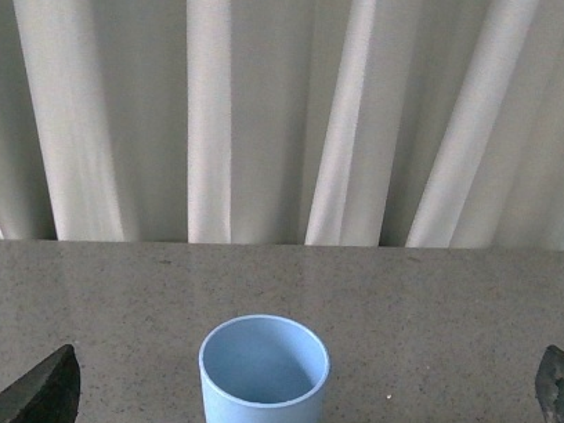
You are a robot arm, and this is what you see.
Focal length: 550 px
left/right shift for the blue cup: left 0.001 m
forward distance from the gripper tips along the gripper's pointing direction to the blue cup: 0.218 m
